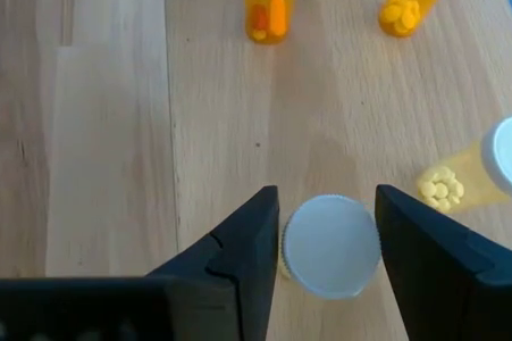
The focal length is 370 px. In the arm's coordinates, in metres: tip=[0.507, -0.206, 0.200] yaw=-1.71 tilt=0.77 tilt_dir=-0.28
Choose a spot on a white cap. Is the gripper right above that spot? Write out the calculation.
White cap: at (332, 249)
Where the gripper would land: (333, 199)
Error right in the picture ≈ -0.004 m
Error up in the picture ≈ -0.016 m
Picture right, in the arm's axes = (cos(yaw), sin(yaw)) = (cos(-1.71), sin(-1.71)) = (-0.139, -0.990)
Picture up, in the arm's axes = (-sin(yaw), cos(yaw)) = (0.990, -0.139)
Move = error right · picture right + error up · picture up = -0.004 · (-0.139, -0.990) + (-0.016) · (0.990, -0.139) = (-0.015, 0.006) m
Goal = tip + move = (0.507, -0.206) + (-0.015, 0.006) = (0.492, -0.200) m
Distance to move = √((-0.015)² + 0.006²) = 0.016 m
Lined up (within 0.02 m)? 0.016 < 0.02, so yes
